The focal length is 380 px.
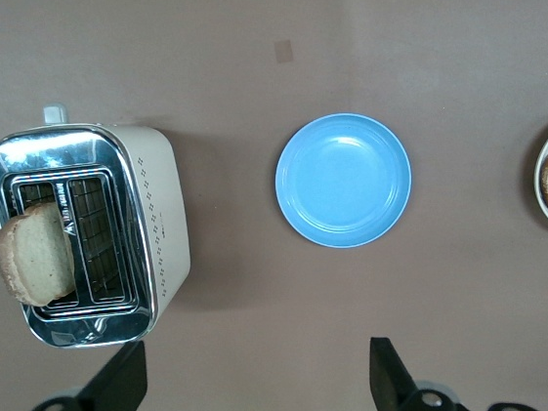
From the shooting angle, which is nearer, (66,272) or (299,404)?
(66,272)

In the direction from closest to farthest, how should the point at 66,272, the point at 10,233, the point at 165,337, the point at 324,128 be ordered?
the point at 10,233 < the point at 66,272 < the point at 324,128 < the point at 165,337

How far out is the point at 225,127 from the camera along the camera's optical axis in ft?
1.838

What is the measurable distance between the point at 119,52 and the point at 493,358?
76.6cm

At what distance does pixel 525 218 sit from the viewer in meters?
0.578

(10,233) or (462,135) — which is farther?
(462,135)

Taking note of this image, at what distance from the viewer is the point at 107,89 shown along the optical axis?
55.3cm

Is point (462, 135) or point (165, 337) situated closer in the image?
point (462, 135)

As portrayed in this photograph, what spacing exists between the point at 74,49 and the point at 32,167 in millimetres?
240

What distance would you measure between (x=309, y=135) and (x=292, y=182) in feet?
0.238

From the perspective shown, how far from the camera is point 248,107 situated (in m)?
0.554

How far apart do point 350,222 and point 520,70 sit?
0.331 m

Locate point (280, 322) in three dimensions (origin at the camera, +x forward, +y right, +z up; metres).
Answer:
(0.620, 0.012, -0.192)

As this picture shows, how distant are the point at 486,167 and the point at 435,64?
0.570 feet

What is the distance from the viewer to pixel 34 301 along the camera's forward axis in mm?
389

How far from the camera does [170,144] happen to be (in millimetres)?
553

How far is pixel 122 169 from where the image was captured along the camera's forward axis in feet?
1.291

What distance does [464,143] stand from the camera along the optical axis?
0.558 m

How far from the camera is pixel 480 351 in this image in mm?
624

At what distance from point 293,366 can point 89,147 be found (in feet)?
1.534

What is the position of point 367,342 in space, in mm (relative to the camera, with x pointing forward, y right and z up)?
(624, 156, -227)

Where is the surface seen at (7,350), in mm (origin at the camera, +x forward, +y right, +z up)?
(637, -442, -242)

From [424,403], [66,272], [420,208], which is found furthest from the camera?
[420,208]
